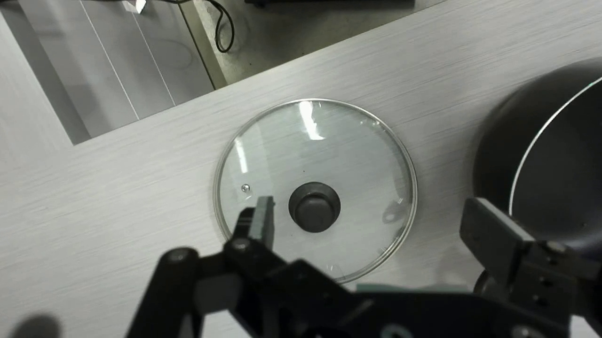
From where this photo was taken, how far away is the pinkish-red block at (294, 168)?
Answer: No pinkish-red block in view
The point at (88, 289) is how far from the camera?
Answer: 49.9 centimetres
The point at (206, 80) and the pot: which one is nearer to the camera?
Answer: The pot
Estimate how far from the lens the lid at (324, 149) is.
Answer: 42.1 centimetres
